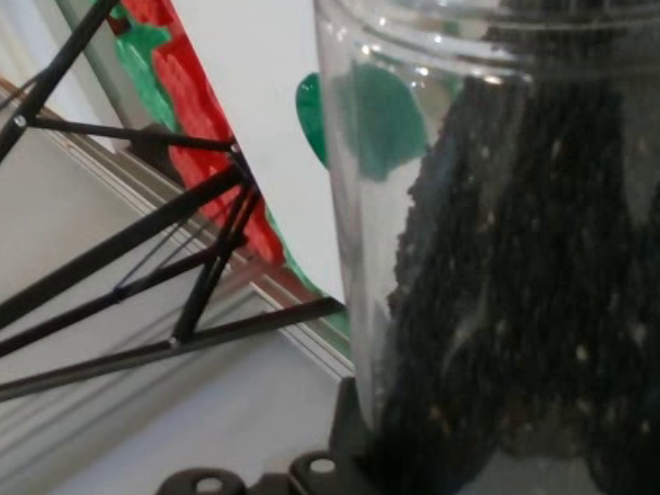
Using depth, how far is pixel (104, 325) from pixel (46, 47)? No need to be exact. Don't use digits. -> Forty centimetres
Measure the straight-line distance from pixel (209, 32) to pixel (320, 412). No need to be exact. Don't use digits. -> Forty-seven centimetres
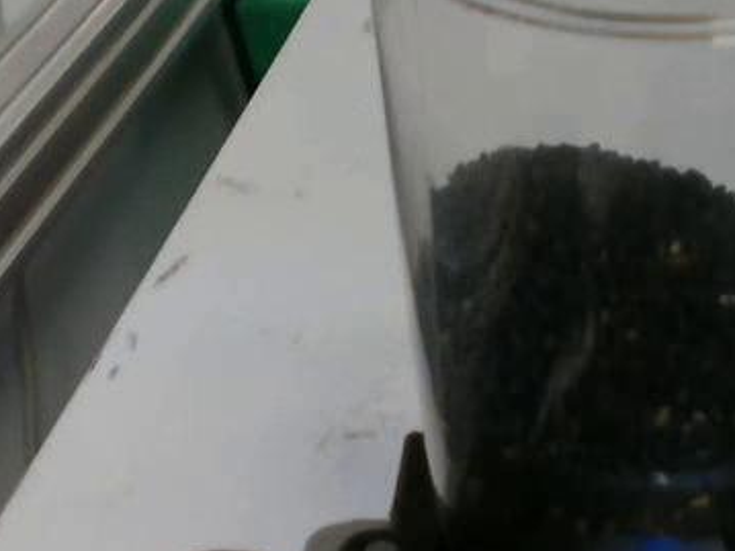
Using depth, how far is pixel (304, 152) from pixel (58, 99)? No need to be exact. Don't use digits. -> Twenty centimetres
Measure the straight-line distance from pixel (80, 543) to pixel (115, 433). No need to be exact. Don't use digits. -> Five centimetres
